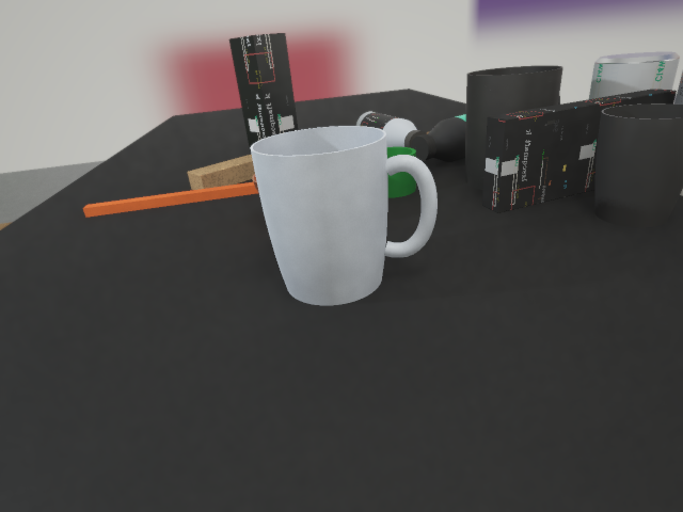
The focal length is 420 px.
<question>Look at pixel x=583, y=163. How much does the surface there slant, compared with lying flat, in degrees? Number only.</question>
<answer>90</answer>
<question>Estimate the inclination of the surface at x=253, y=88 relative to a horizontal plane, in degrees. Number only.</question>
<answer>90</answer>
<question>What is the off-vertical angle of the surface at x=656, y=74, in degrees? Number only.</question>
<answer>0</answer>
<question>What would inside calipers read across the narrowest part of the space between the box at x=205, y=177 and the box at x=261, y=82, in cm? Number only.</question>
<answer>1.4</answer>
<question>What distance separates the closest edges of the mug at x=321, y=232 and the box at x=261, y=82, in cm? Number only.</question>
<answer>29.5</answer>
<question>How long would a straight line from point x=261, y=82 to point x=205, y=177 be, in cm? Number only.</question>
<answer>14.6</answer>
